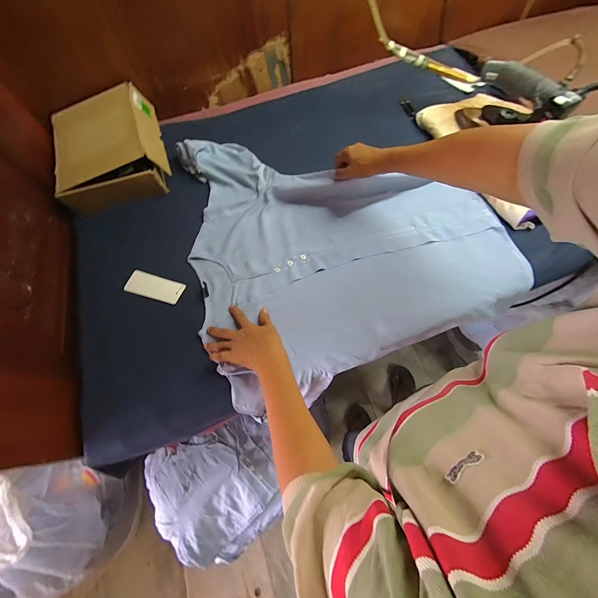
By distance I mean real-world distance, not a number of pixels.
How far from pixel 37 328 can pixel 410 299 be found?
670 millimetres

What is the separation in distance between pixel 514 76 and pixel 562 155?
0.46 metres

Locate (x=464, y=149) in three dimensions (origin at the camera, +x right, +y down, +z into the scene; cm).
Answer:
(21.3, -19.3, 34.3)

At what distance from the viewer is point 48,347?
0.47 metres

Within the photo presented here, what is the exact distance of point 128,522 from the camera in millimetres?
980

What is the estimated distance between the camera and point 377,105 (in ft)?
2.45

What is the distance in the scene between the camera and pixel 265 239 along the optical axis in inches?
22.92

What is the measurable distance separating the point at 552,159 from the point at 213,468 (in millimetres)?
812

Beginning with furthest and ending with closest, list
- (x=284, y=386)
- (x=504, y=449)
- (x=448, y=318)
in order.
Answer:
(x=448, y=318) > (x=284, y=386) > (x=504, y=449)

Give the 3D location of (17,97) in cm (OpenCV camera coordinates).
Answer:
(-64.7, -46.4, 61.2)

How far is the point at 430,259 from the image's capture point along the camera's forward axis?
1.754 ft

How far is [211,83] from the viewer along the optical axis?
2.443 ft

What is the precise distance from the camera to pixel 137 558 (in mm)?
1112

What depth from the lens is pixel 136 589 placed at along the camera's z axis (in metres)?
1.06

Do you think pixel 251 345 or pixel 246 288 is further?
pixel 246 288

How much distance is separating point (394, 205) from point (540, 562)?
58.9 cm

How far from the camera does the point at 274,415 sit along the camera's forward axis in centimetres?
33.9

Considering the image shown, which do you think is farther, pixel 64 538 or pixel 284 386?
pixel 64 538

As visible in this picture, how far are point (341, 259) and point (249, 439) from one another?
0.52 meters

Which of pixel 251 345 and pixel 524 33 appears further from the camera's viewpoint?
pixel 524 33

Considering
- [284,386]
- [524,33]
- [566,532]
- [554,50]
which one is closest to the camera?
[566,532]

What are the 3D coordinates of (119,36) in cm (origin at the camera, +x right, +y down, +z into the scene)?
(-40.6, -59.3, 60.0)

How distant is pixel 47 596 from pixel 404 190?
1.48 metres
